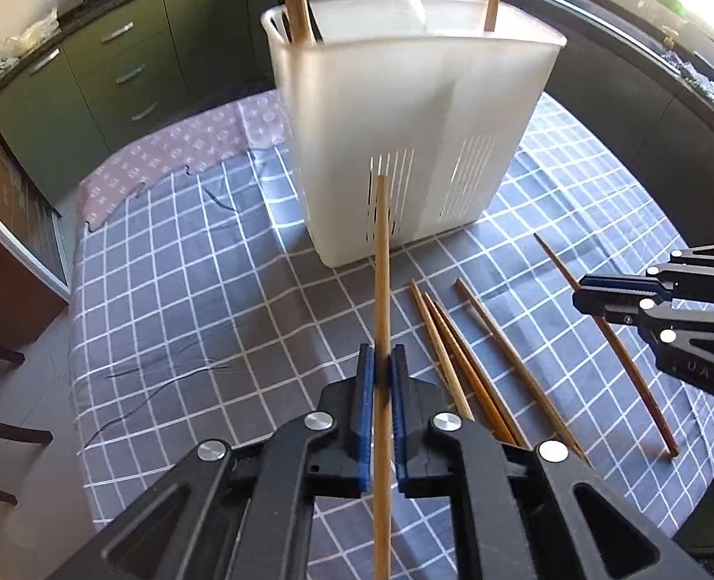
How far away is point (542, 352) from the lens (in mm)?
206

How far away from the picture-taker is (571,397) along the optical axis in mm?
190

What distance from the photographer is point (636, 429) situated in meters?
0.174

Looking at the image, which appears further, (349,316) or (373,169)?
(349,316)

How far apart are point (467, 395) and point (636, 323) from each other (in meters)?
0.109

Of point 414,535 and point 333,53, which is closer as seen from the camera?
point 333,53

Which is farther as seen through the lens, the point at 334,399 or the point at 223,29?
the point at 223,29

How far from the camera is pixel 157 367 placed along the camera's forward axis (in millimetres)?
201

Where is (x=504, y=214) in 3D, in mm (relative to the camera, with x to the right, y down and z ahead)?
(122, -62, 259)

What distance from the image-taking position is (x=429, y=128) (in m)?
0.145

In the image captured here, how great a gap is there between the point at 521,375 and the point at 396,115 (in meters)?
0.172

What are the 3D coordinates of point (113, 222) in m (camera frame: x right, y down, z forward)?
(-0.232, -0.060, 0.259)

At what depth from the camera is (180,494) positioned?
5.5 cm

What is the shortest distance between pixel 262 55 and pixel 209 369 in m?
1.746

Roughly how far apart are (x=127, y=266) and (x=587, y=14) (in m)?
0.949

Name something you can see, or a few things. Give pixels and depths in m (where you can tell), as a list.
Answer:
- pale wooden chopstick (381, 263)
- white utensil holder (404, 132): 0.142 m

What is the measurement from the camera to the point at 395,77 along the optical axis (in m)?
0.113

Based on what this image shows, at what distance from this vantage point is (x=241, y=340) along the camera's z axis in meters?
0.211
